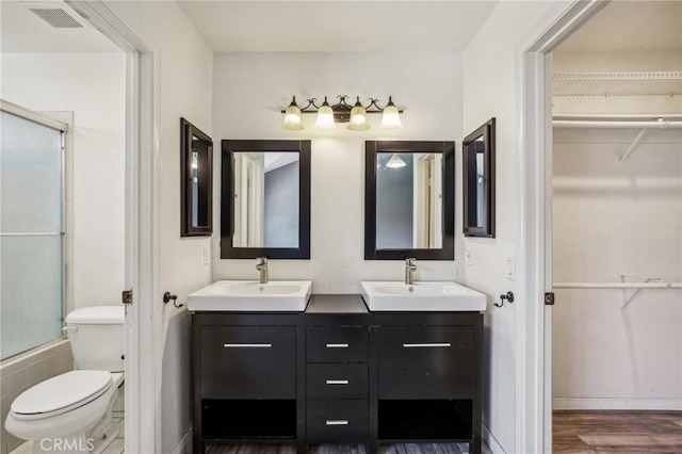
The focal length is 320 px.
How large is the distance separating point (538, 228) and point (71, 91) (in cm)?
306

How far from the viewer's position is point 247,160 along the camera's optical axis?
2279 millimetres

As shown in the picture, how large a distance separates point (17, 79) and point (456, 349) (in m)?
3.36

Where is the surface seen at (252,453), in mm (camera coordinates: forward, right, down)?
(1835, -503, 1280)

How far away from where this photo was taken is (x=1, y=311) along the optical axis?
2000mm

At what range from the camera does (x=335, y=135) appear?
2.29 meters

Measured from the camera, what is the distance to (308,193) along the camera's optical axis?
2.27 metres

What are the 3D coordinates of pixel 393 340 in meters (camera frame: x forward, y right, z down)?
(1.74, 0.28, 0.61)

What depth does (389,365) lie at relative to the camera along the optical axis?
1.73 m

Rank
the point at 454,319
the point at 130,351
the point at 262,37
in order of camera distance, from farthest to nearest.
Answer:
1. the point at 262,37
2. the point at 454,319
3. the point at 130,351

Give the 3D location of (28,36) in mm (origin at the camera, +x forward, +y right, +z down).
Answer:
(2031, -1957, -1190)

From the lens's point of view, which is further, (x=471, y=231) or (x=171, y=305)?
(x=471, y=231)

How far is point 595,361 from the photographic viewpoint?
7.23 feet

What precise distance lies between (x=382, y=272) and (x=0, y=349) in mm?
2390

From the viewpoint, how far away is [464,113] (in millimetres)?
2260

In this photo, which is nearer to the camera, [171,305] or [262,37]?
[171,305]

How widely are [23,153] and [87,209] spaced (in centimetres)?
48

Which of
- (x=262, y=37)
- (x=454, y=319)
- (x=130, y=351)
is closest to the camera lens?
(x=130, y=351)

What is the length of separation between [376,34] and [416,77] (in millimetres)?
426

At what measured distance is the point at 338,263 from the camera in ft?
7.53

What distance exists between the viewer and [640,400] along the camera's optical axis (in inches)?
86.9

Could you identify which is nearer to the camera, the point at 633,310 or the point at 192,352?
the point at 192,352

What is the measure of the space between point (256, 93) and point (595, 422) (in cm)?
314
